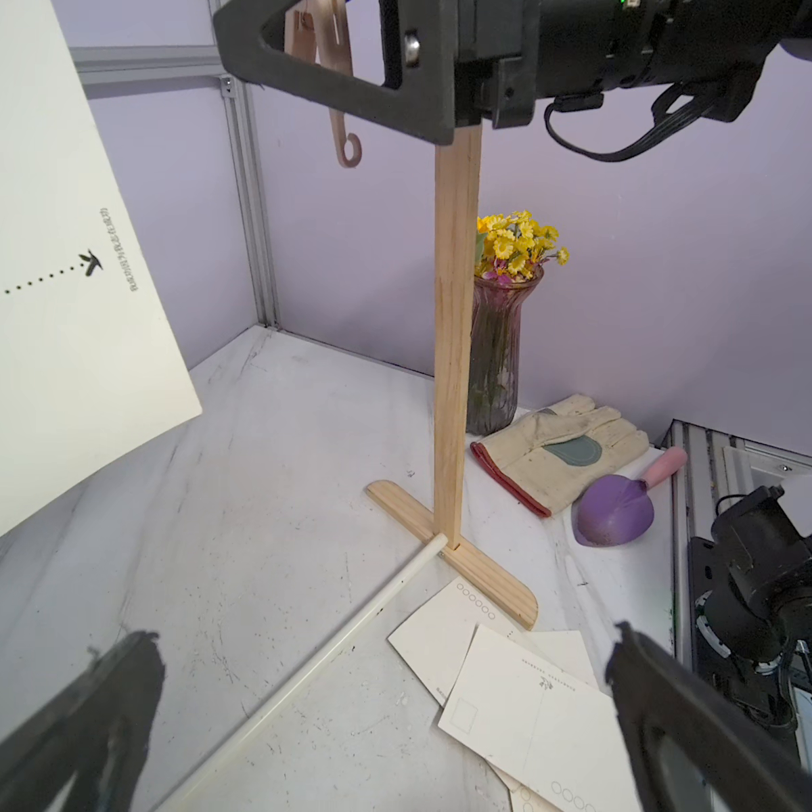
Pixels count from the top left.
Input: Sideways, where's the wooden post seen at column 459, row 170 compared to the fingertips?
Output: Right by 0.041 metres.
Input: Determine the axial distance between the fingertips and the wooden post seen at column 459, row 170.
Output: 0.244 metres.
Input: Up or down relative to the camera picture to get the arm pointing at the wooden post seen at column 459, row 170?
Output: Up.
